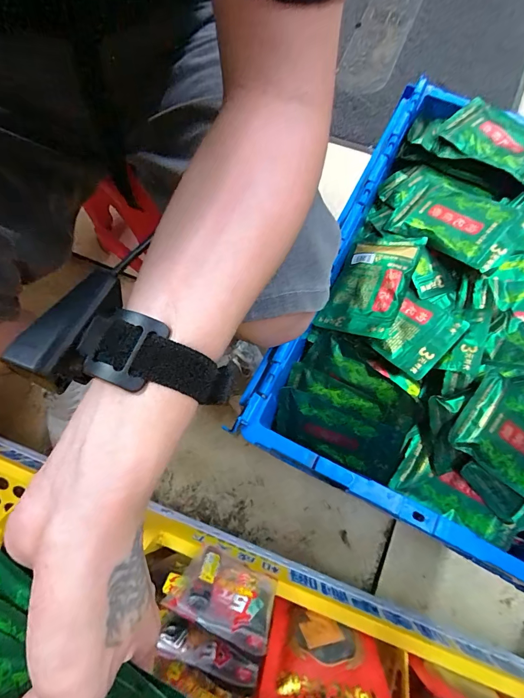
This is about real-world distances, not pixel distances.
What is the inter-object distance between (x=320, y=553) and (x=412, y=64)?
1.39m

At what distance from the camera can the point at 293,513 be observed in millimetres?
688

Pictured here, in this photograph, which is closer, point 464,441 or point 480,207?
point 464,441

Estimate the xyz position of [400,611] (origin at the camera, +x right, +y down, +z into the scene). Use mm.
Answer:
(174, 331, 431)

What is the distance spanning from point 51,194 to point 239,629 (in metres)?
0.48

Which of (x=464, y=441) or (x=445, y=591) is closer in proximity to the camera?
(x=464, y=441)

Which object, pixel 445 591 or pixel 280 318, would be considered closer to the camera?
pixel 280 318

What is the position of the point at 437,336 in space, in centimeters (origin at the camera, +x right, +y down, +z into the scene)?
(21.0, -1.5, 41.0)

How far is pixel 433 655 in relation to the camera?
14.53 inches

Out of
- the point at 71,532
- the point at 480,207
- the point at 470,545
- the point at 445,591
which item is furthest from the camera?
the point at 445,591

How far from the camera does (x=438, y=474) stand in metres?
0.41

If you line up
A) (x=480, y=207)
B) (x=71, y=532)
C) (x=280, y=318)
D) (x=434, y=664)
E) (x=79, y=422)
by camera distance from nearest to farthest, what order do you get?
(x=71, y=532) → (x=79, y=422) → (x=280, y=318) → (x=434, y=664) → (x=480, y=207)

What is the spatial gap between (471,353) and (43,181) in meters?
0.52

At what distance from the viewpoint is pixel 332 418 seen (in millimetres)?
416

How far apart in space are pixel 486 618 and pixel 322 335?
62.9 cm

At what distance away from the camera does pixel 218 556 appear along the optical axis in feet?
1.22

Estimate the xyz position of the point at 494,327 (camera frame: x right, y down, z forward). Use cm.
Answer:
(27.8, -2.6, 40.8)

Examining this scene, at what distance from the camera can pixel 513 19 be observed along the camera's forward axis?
39.09 inches

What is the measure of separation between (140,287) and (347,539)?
66.9 cm

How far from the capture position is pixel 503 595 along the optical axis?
0.63m

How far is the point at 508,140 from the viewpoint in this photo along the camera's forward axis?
18.34 inches

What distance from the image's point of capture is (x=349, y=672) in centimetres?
35.0

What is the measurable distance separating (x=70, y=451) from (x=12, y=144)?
1.179 feet
